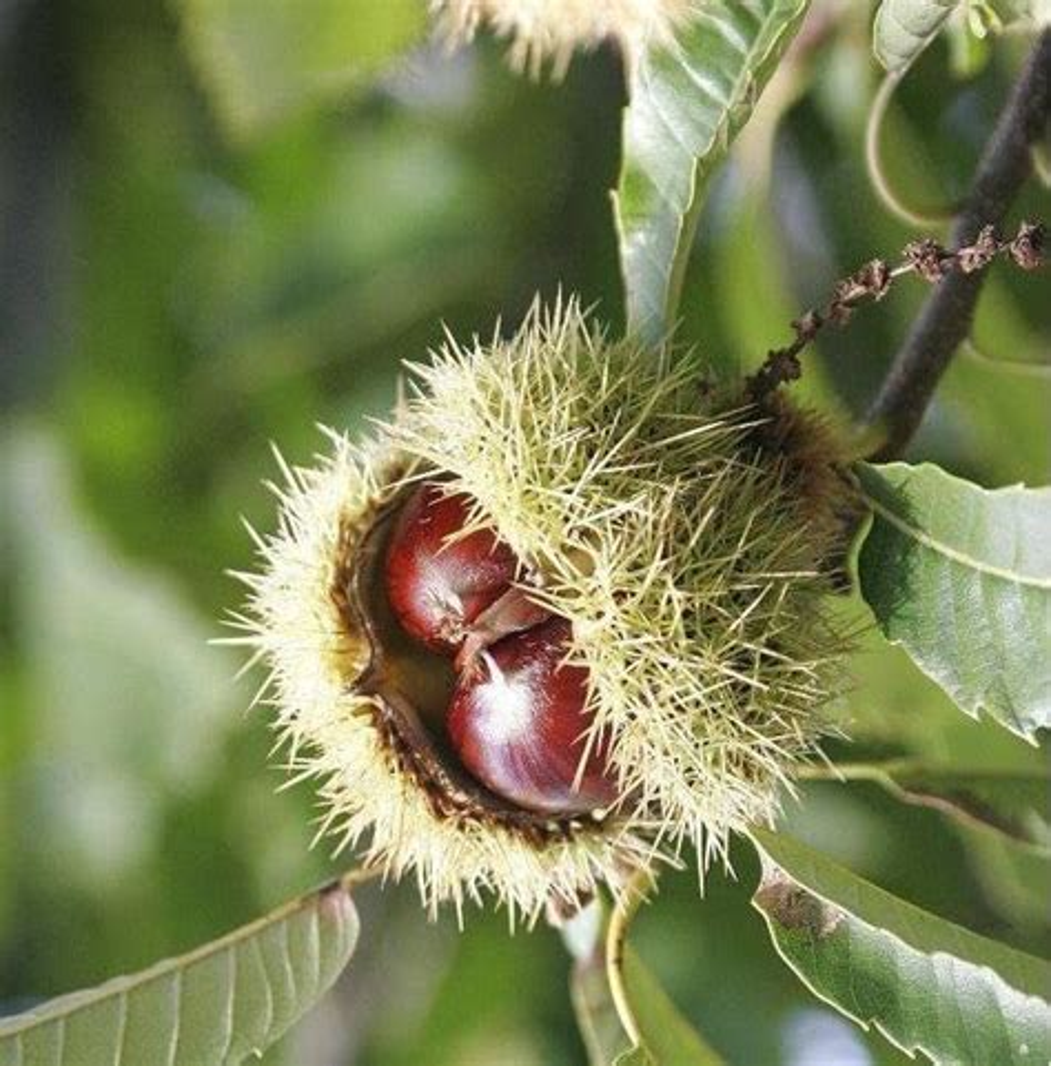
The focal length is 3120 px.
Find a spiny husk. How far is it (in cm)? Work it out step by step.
Location: (606, 564)
Edges: (322, 776), (823, 431)
Size in the image = √((823 - 322)² + (776 - 431)²) = 608 px
Actual size ≈ 7.0 cm
Depth = focal length × actual size / size in the image = 3120 × 7.0 / 608 = 35.9 cm
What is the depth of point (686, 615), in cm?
35.3
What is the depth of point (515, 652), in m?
0.366
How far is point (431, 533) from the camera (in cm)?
37.1
